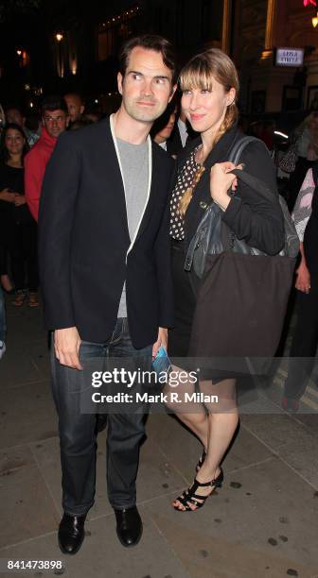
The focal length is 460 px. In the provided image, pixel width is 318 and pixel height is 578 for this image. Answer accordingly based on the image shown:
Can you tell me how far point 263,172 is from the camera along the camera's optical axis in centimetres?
202

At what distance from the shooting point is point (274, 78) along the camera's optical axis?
1975 cm

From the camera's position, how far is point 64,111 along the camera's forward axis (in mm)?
4867

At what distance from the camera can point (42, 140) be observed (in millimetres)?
4645

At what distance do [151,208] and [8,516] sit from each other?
6.10ft

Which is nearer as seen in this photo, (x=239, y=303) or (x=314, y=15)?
(x=239, y=303)

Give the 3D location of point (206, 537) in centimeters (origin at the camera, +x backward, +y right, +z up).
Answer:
(-247, 25, -133)

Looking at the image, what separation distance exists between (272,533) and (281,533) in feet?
0.17

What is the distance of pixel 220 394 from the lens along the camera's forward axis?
2.42 meters

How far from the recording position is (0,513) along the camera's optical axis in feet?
8.43

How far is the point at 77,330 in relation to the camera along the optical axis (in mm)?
2055

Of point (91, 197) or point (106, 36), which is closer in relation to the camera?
point (91, 197)

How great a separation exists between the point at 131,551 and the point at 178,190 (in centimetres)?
187

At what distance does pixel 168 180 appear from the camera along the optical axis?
2.20 meters

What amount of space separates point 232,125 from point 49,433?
239 centimetres

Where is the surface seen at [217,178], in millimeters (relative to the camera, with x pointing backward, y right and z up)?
(-1990, 250, 473)

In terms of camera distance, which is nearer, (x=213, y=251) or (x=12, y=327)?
(x=213, y=251)

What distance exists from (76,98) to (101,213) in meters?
4.92

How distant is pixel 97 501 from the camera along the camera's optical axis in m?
2.71

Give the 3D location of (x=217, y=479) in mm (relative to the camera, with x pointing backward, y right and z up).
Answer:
(-2795, 351, -1150)

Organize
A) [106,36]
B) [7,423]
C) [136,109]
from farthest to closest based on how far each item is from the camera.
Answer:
[106,36]
[7,423]
[136,109]

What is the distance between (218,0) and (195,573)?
1003 inches

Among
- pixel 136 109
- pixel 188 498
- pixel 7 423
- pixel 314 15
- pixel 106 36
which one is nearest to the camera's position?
pixel 136 109
